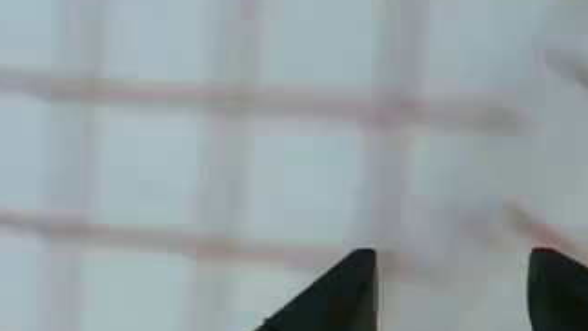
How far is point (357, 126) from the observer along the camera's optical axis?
0.220m

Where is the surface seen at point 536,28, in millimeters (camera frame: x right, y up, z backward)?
(85, 49, -197)

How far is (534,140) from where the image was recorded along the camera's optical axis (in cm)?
19.7

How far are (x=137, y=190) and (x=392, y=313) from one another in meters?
0.114

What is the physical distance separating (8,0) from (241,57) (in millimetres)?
109

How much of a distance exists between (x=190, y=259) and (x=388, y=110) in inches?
3.88

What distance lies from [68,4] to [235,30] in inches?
2.98

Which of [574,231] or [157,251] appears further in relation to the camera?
[157,251]

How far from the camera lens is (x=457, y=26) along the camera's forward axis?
207 mm

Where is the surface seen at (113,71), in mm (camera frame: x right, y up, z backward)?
(-71, 38, -256)

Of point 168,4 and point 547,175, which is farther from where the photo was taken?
point 168,4

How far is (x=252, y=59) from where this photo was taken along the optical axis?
0.770ft

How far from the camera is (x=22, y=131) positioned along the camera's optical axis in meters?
0.273

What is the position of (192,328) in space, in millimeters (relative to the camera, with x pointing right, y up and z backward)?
(-39, -65, -244)

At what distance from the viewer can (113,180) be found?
10.08 inches

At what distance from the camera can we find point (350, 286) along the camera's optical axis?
86mm

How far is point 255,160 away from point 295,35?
0.050 metres

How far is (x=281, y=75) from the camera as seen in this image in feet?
0.756

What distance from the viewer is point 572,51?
0.631 feet

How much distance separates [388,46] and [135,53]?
104 millimetres
